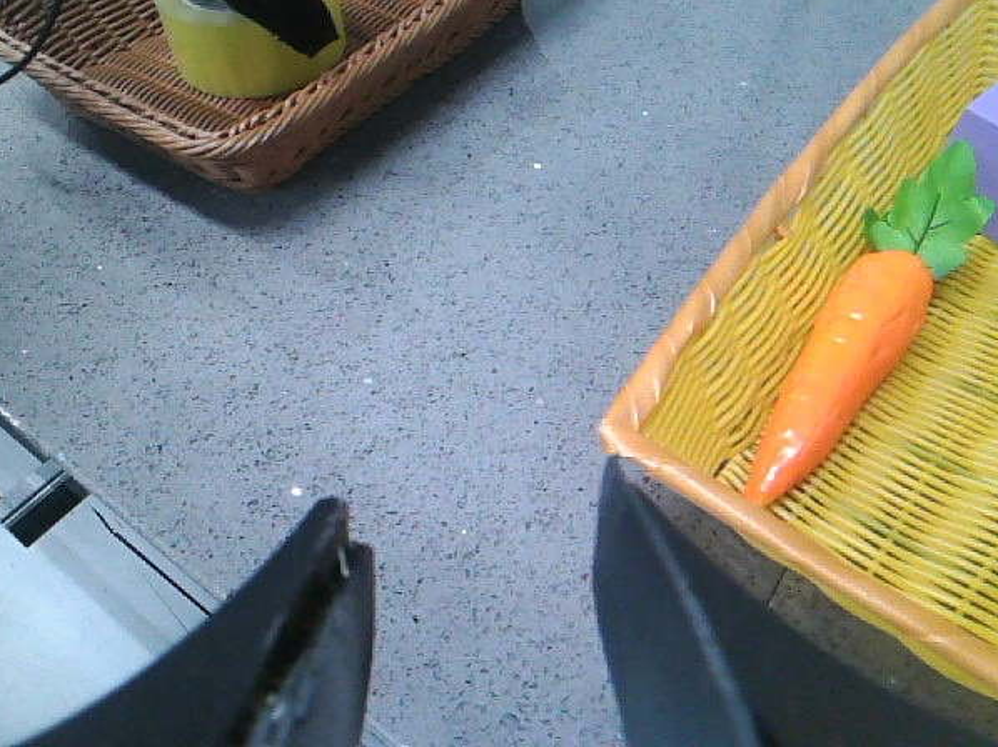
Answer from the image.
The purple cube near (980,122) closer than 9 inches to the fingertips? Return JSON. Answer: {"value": false}
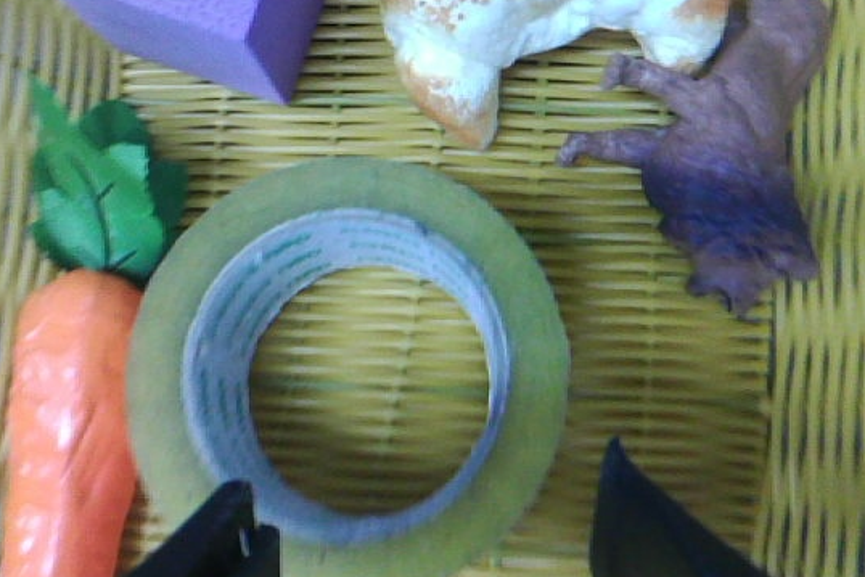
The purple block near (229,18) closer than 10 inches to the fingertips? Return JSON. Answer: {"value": true}
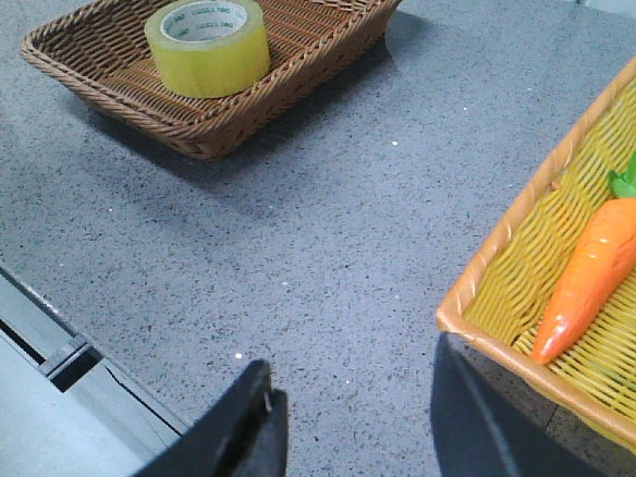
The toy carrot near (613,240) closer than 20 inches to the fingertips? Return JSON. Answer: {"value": true}
